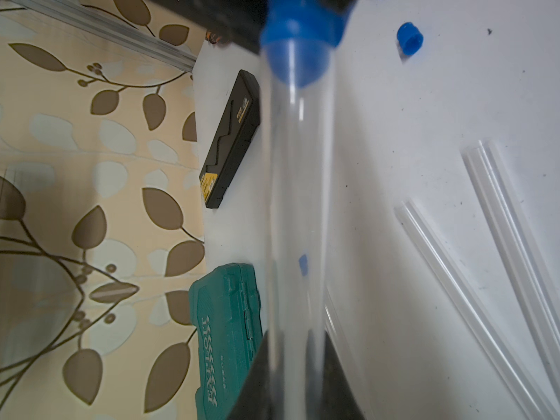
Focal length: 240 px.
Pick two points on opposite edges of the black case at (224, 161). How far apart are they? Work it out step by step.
Real size ≈ 24.6 cm
Edge pixels: (207, 207), (255, 79)
Size in pixels = sqrt((255 - 207)^2 + (207 - 79)^2) = 137 px
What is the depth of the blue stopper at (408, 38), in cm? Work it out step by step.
Real size ≈ 2.3 cm
Edge pixels: (400, 26), (417, 50)
Size in pixels = sqrt((417 - 400)^2 + (50 - 26)^2) = 29 px
Distance = focal length * real size / size in pixels = 240 * 2.3 / 29 = 19.0 cm
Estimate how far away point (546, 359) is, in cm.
13.1
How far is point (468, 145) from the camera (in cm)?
16.2
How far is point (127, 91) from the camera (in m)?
0.585
